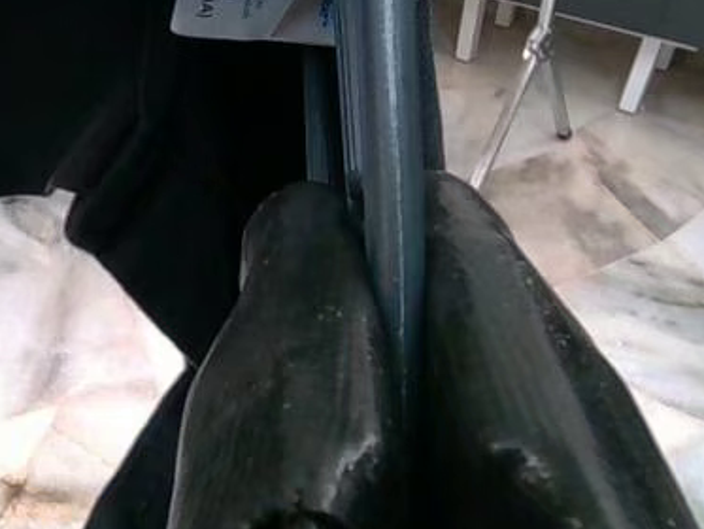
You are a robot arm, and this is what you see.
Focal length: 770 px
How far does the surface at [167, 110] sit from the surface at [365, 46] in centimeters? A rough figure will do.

about 8 centimetres

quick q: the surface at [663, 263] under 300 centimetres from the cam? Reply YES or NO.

YES

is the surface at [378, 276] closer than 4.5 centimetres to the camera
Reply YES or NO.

NO

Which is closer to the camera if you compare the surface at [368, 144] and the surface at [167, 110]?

the surface at [368, 144]

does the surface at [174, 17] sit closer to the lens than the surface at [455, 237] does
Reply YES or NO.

NO

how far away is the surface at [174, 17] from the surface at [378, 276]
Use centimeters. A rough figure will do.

about 8 centimetres

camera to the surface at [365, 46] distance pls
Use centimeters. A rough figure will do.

about 7 centimetres

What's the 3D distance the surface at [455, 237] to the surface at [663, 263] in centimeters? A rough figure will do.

about 140 centimetres

